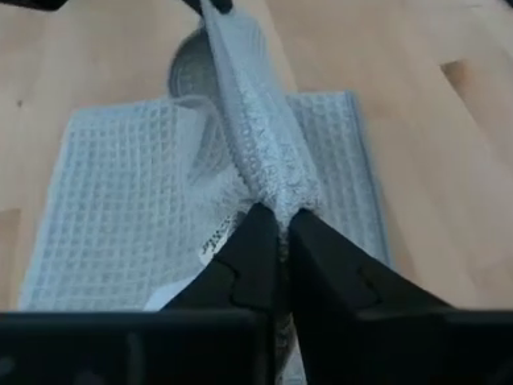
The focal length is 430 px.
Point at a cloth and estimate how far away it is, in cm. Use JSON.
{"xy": [172, 161], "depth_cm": 26.3}
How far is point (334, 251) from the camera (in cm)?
7.8
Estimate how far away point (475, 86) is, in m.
0.27
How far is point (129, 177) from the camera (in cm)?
26.2
